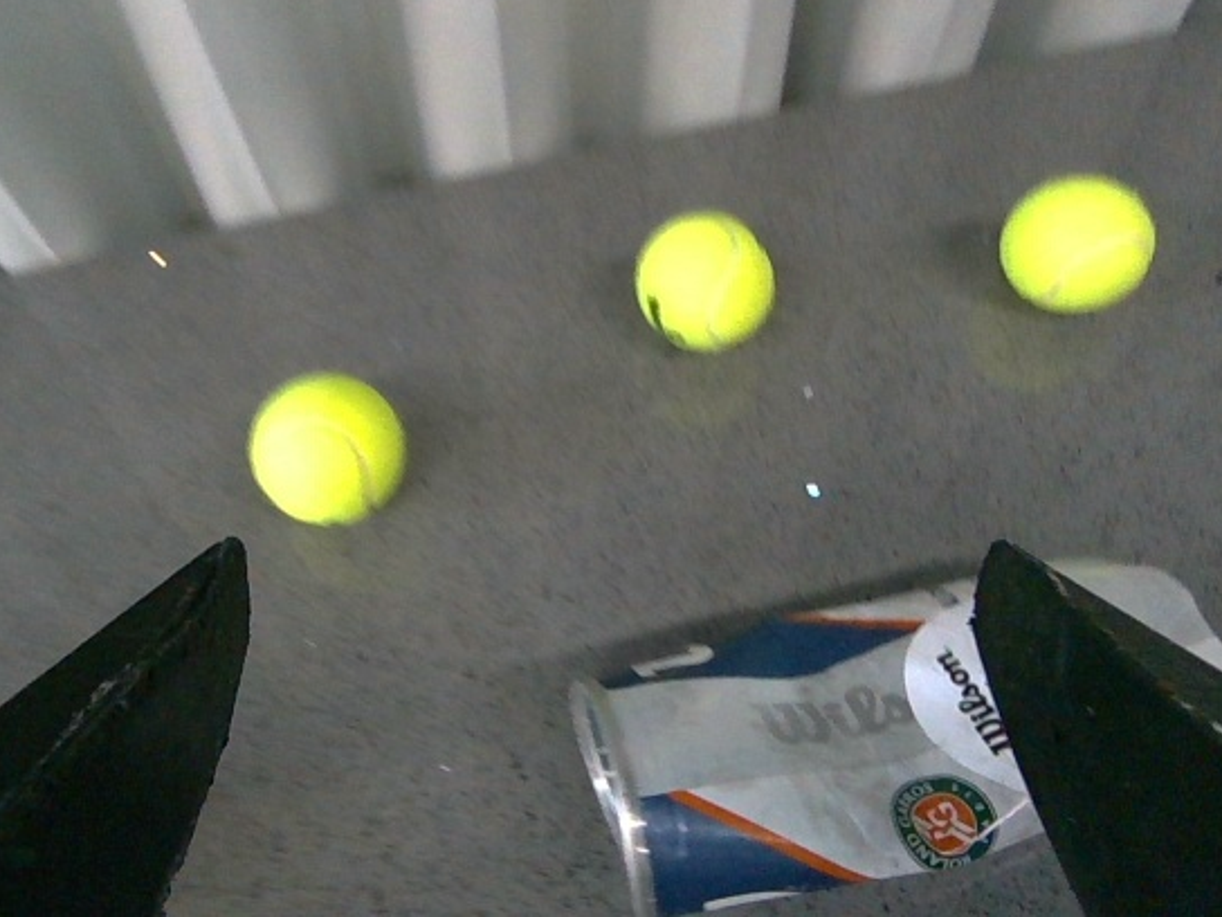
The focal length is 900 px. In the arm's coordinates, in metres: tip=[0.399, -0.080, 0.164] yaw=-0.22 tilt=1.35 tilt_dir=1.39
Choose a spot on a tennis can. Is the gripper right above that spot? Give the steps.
Tennis can: at (859, 760)
Where the gripper would land: below the image
Offset right in the image ≈ 0.076 m
Offset up in the image ≈ 0.069 m
Image right, in the arm's axes = (cos(yaw), sin(yaw)) = (cos(-0.22), sin(-0.22)) = (0.976, -0.218)
Image up, in the arm's axes = (-sin(yaw), cos(yaw)) = (0.218, 0.976)
Move = offset right · image right + offset up · image up = 0.076 · (0.976, -0.218) + 0.069 · (0.218, 0.976) = (0.089, 0.051) m
Goal = tip + move = (0.399, -0.080) + (0.089, 0.051) = (0.488, -0.029) m
Distance to move = √(0.089² + 0.051²) = 0.103 m
Lined up (within 0.02 m)? 0.103 ≥ 0.02, so no
